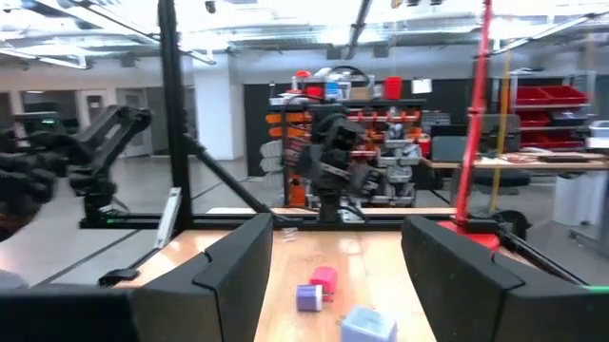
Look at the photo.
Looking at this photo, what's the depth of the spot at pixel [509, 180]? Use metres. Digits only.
2.71
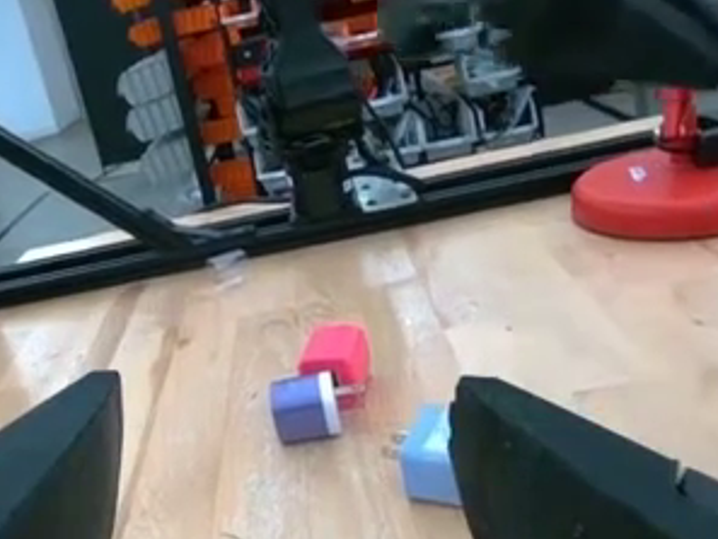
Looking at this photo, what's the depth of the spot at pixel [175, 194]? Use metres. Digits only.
2.83
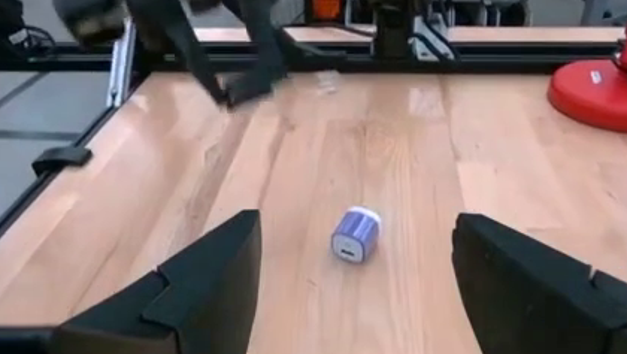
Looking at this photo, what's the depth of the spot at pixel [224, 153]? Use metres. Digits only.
0.53
